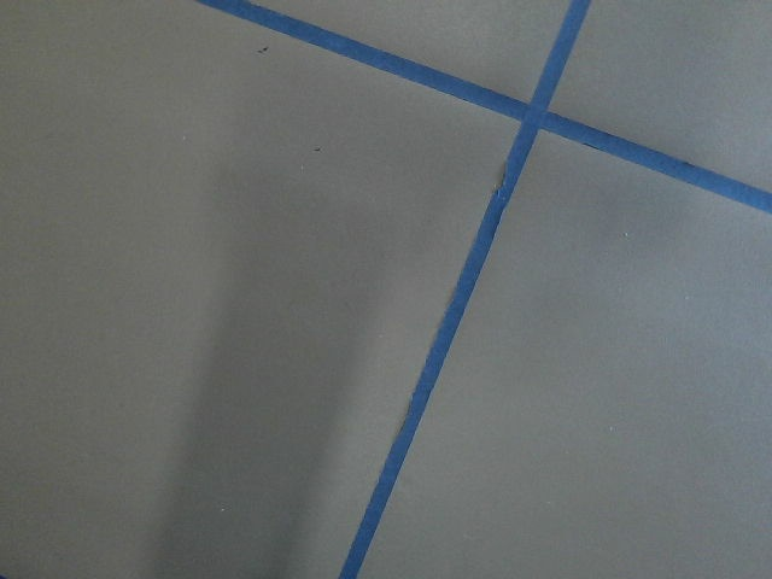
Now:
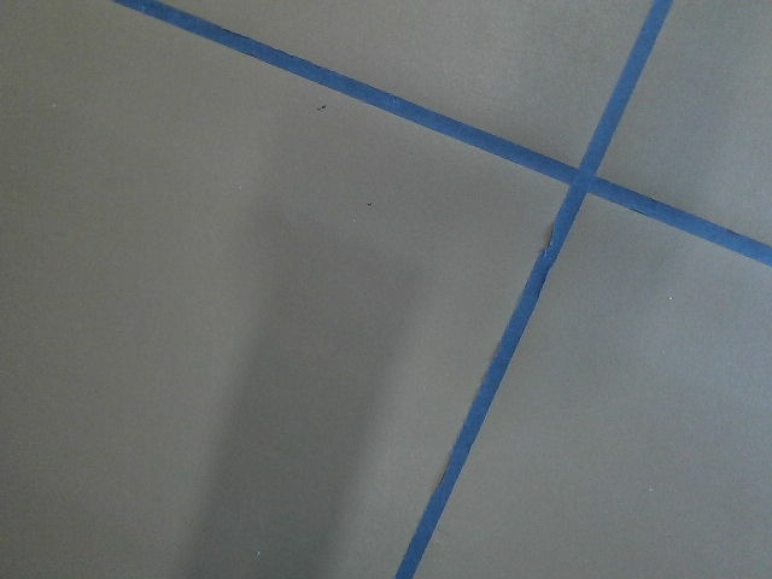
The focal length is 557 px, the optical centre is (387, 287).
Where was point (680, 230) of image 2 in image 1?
[635, 164]
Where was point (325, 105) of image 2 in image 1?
[266, 47]
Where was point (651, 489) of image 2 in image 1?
[612, 427]
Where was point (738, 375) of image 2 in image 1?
[697, 310]
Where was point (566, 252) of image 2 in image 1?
[520, 191]
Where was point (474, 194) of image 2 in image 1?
[424, 135]
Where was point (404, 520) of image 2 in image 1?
[367, 470]
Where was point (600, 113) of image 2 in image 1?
[550, 45]
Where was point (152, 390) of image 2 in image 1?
[105, 350]
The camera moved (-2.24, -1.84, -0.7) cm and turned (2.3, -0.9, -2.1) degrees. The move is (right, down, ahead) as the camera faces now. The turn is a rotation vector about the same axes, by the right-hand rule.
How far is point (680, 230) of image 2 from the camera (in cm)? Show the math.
In image 1: (635, 164)
Lens distortion: small
With the camera's turn undone = (635, 164) rotated by (-2.3, 0.9, 2.1) degrees = (648, 196)
Shift in y = 196 - 230 = -34 px
Pixels from centre = 196 - 287 = -91 px
Depth = (focal length * move down - pixels from centre * move ahead) / shift = (557 * (-1.84) - (-91) * (-0.7)) / (-34) = (-1024.88 - 63.7) / (-34) = -1088.58 / (-34) = 32.0 cm
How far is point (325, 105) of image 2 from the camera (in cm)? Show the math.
In image 1: (266, 47)
Lens distortion: small
With the camera's turn undone = (266, 47) rotated by (-2.3, 0.9, 2.1) degrees = (285, 70)
Shift in x = 285 - 325 = -40 px
Pixels from centre = 285 - 387 = -102 px
Depth = (focal length * move right - pixels from centre * move ahead) / shift = (557 * (-2.24) - (-102) * (-0.7)) / (-40) = (-1247.68 - 71.4) / (-40) = -1319.08 / (-40) = 33.0 cm
